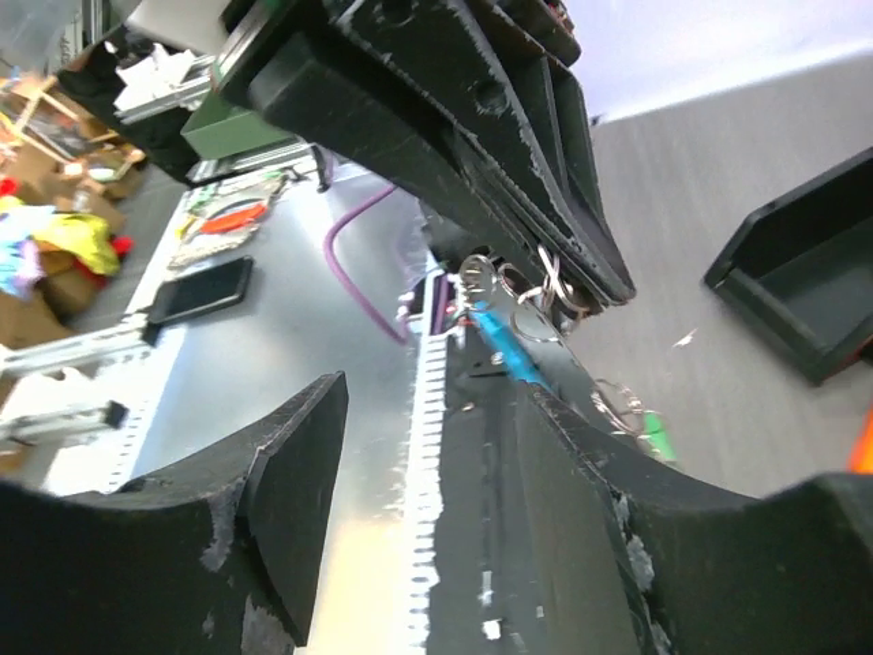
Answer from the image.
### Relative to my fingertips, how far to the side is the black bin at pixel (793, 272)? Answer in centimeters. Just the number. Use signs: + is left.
-29.8

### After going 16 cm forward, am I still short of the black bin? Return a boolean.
true

